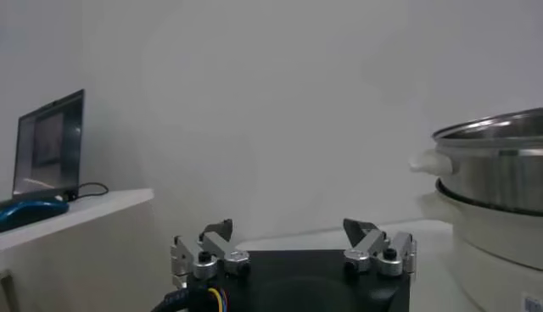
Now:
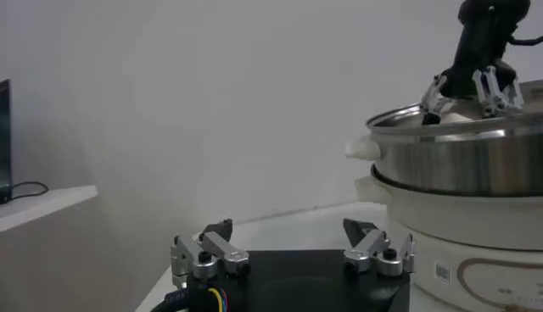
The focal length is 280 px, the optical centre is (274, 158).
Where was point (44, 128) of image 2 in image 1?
[110, 134]
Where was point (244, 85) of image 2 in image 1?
[296, 97]
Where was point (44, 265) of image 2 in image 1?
[100, 261]
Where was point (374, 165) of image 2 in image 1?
[440, 180]
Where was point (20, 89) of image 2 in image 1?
[94, 99]
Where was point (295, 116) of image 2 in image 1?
[347, 129]
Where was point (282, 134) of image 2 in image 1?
[332, 147]
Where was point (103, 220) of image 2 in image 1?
[154, 222]
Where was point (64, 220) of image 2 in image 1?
[119, 221]
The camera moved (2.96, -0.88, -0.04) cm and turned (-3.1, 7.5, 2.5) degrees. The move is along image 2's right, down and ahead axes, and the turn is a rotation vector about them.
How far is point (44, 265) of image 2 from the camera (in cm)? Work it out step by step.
Match in image 1: (100, 261)
Lens distortion: small
Corrected for the turn = (100, 261) rotated by (3.1, -7.5, -2.5) degrees = (54, 262)
Disparity in x = 54 - 44 = 10 px
Pixels from centre = 54 - 274 = -220 px
Depth = (focal length * move right - pixels from centre * move ahead) / disparity = (280 * 2.96 - (-220) * (-0.04)) / 10 = (828.8 - 8.8) / 10 = 820 / 10 = 82.0 cm
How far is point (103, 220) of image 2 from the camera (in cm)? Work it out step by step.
Match in image 1: (154, 222)
Lens distortion: small
Corrected for the turn = (154, 222) rotated by (3.1, -7.5, -2.5) degrees = (112, 216)
Disparity in x = 112 - 103 = 9 px, too small to triangulate
Depth by eye ≈ 77.1 cm
